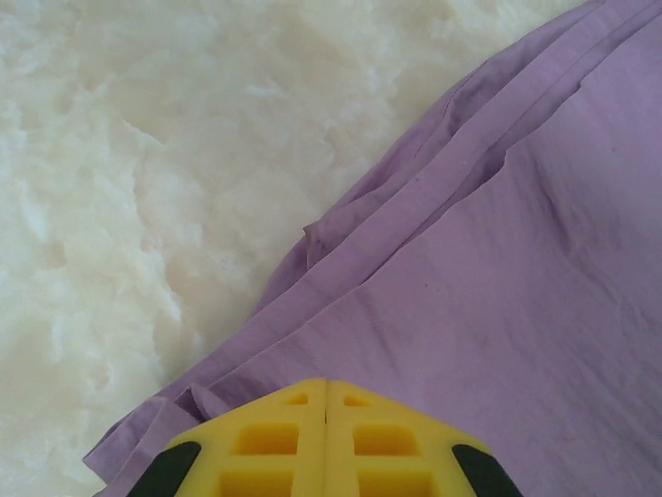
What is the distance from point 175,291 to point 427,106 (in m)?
0.164

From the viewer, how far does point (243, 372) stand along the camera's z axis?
154 millimetres

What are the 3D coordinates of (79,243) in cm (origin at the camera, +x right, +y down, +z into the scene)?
(-10.6, -0.4, 17.4)

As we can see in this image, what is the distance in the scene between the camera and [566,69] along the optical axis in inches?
8.55

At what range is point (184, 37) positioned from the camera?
20.8 cm

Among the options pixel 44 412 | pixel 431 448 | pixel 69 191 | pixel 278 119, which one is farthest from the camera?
pixel 278 119

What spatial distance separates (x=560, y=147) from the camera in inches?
8.08

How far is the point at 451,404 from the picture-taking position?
0.592 ft

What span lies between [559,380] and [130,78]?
0.831ft

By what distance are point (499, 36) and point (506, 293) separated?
16.3cm

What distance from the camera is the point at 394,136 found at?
0.710ft

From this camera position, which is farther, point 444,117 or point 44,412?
point 444,117

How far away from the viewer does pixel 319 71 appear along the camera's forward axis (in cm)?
21.8

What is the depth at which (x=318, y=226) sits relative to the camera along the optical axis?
0.189 m

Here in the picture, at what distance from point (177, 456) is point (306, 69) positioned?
0.202 meters

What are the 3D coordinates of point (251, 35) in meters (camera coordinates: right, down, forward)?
(-0.039, -0.115, 0.216)

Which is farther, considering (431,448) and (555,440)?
(555,440)
